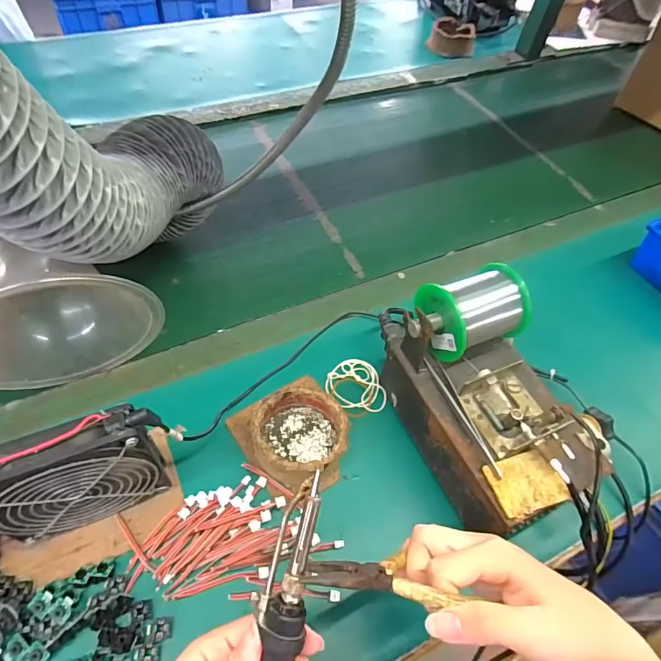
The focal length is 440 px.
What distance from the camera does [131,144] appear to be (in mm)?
397

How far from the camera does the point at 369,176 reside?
69.7 centimetres

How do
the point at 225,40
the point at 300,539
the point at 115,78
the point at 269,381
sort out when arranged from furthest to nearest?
the point at 225,40, the point at 115,78, the point at 269,381, the point at 300,539

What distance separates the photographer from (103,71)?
0.811 metres

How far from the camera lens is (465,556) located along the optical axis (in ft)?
0.814

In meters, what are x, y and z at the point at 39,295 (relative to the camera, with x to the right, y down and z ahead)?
(-0.261, -0.031, 0.387)

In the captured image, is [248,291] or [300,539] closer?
[300,539]

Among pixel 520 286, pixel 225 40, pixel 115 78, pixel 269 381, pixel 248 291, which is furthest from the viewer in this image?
pixel 225 40

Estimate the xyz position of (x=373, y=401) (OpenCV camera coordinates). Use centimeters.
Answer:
(4.4, 7.5, 45.7)

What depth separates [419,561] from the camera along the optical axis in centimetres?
26.8

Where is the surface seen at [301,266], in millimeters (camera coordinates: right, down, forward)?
(-38, -81, 568)

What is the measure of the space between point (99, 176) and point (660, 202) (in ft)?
2.578

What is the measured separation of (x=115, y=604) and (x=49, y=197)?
29.2 cm

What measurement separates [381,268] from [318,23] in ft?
2.306

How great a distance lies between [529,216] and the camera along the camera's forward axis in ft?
2.231

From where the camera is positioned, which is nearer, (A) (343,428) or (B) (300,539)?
(B) (300,539)

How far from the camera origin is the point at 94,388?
1.432 feet

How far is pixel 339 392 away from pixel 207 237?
0.920ft

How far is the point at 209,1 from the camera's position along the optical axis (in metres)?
2.150

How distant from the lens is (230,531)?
0.358m

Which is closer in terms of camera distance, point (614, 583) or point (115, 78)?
point (115, 78)

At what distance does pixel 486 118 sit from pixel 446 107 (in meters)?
0.077

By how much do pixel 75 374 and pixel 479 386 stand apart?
38.9 centimetres
